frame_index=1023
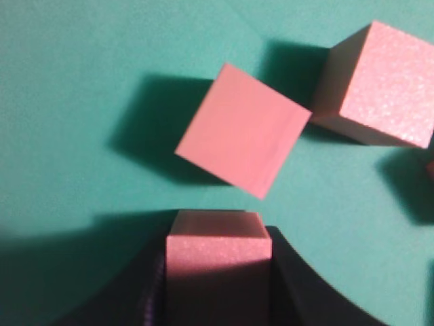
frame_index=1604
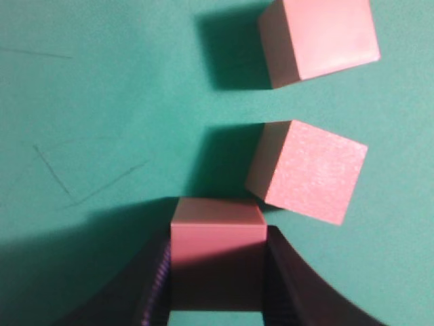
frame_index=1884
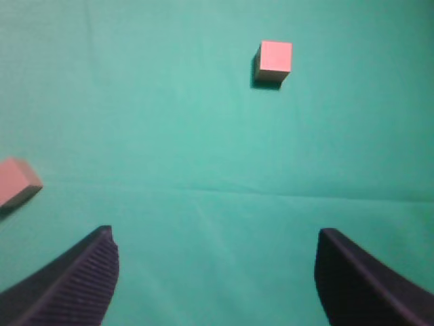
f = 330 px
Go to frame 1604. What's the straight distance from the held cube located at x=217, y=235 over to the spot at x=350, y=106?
Around 8.7 centimeters

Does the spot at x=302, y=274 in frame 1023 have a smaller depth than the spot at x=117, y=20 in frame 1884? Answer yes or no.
Yes

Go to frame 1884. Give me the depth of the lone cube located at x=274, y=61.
Around 33.1 centimeters

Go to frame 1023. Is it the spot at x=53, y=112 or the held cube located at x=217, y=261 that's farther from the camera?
The spot at x=53, y=112

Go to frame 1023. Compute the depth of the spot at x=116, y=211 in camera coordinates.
Around 12.4 centimeters

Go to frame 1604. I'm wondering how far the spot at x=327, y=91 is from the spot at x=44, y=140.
Around 11.8 centimeters

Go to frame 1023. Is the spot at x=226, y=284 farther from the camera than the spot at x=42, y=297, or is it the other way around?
The spot at x=42, y=297

